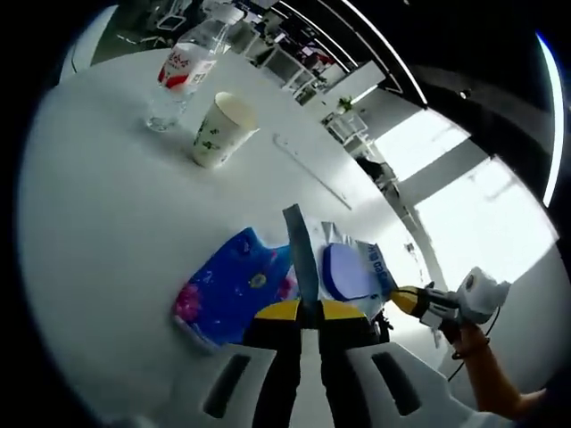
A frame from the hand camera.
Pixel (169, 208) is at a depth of 152 mm.
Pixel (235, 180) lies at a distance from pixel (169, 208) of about 108 mm.
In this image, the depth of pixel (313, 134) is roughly 670 mm.
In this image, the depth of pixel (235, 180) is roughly 243 mm.
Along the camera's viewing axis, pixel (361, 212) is 604 mm out.
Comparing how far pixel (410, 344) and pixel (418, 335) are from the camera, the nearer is pixel (410, 344).
